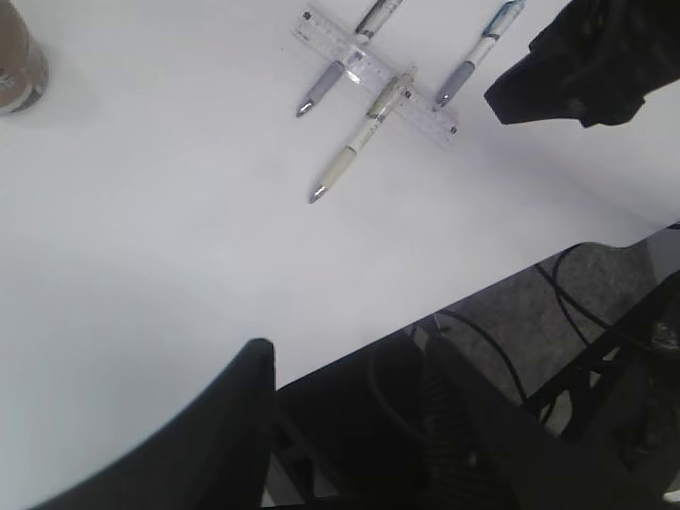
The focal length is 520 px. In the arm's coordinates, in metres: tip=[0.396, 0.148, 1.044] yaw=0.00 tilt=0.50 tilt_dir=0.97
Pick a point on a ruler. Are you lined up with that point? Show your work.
Ruler: at (315, 29)
Spot straight below the gripper: (232, 292)
Offset right in the image: about 0.061 m
Offset up in the image: about 0.210 m
Image right, in the arm's axes = (cos(yaw), sin(yaw)) = (cos(0.00), sin(0.00)) = (1.000, 0.000)
Image up, in the arm's axes = (-sin(yaw), cos(yaw)) = (0.000, 1.000)
Move = offset right * image right + offset up * image up = 0.061 * (1.000, 0.000) + 0.210 * (0.000, 1.000) = (0.061, 0.210) m
Target = tip + move = (0.396, 0.148) + (0.061, 0.210) = (0.457, 0.358) m
Distance to move = sqrt(0.061^2 + 0.210^2) = 0.219 m
Lined up (within 0.02 m)? 0.219 >= 0.02, so no
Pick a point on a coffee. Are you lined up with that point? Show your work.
Coffee: at (22, 61)
Spot straight below the gripper: (232, 292)
Offset right in the image: about -0.127 m
Offset up in the image: about 0.138 m
Image right, in the arm's axes = (cos(yaw), sin(yaw)) = (cos(0.00), sin(0.00)) = (1.000, 0.000)
Image up, in the arm's axes = (-sin(yaw), cos(yaw)) = (0.000, 1.000)
Move = offset right * image right + offset up * image up = -0.127 * (1.000, 0.000) + 0.138 * (0.000, 1.000) = (-0.127, 0.138) m
Target = tip + move = (0.396, 0.148) + (-0.127, 0.138) = (0.269, 0.286) m
Distance to move = sqrt((-0.127)^2 + 0.138^2) = 0.188 m
Lined up (within 0.02 m)? 0.188 >= 0.02, so no
